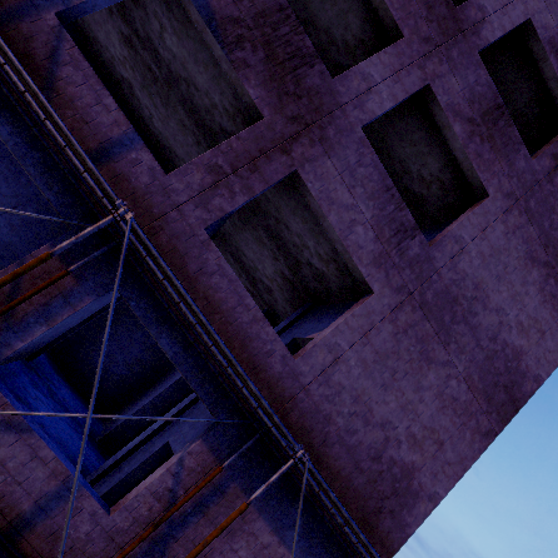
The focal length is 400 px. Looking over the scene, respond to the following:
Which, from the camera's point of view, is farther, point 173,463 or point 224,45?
point 224,45

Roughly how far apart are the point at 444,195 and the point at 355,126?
4.15 meters

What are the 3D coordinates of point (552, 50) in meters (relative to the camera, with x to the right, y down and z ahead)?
(7.05, -5.81, 11.06)

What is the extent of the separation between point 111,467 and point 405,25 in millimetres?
12254

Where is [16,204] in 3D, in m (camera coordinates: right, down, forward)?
(-8.52, -2.35, 13.17)

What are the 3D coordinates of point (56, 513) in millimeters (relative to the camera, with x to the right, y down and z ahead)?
(-3384, 3585, 5730)

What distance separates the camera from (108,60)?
13.8 meters

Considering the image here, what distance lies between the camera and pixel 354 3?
10.3 m

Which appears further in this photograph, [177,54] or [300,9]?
[300,9]

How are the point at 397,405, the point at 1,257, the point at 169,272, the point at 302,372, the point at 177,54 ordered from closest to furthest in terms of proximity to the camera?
the point at 169,272, the point at 302,372, the point at 397,405, the point at 177,54, the point at 1,257

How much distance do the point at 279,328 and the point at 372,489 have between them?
5171 millimetres

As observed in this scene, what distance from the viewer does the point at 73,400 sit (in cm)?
1421

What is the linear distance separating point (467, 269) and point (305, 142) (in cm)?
462

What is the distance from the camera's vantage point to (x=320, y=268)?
1047 cm

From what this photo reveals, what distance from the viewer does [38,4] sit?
6.63 meters

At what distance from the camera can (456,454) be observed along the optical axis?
8535mm

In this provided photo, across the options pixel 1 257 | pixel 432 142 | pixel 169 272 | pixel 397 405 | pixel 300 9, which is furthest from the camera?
pixel 1 257

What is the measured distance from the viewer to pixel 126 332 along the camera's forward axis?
17.5 meters

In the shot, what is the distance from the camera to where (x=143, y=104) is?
13577 mm

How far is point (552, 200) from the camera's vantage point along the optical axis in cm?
1050

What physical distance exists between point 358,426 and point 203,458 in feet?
10.2

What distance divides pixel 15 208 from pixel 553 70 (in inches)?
633

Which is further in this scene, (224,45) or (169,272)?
(224,45)
